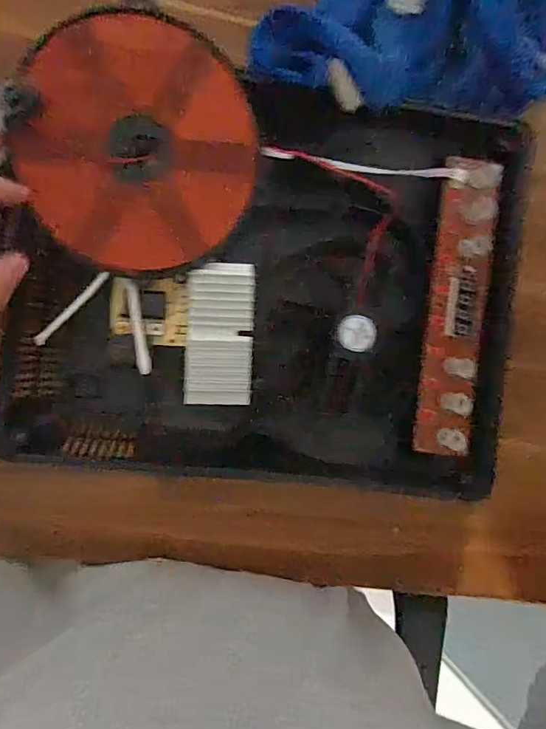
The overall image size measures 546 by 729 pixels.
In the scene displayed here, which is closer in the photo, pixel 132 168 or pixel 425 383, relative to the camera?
pixel 132 168

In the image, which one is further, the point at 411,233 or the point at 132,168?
the point at 411,233

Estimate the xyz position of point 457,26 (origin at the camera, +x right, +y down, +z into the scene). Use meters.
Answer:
(0.126, -0.233, 0.338)

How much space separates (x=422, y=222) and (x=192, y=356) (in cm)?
18.7

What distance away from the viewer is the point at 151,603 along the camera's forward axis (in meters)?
0.316

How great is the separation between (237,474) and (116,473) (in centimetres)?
8.7

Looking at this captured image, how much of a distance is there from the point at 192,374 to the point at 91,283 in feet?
0.299

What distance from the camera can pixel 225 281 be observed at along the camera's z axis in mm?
341

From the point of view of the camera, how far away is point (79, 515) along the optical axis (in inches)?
13.05

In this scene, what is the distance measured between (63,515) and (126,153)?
24.5 cm

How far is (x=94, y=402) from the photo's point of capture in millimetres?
334

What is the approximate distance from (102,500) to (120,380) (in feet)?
0.276

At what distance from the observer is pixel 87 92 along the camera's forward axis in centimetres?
28.1

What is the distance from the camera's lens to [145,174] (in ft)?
1.022

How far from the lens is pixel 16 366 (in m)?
0.305

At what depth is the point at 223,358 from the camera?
0.345m

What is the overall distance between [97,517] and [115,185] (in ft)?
0.737

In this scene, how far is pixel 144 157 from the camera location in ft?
1.011

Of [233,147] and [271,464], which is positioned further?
[271,464]

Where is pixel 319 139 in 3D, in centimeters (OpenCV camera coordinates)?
(3.1, -15.5, 33.3)

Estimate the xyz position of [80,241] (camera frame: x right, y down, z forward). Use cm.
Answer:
(-12.5, -8.0, 30.5)
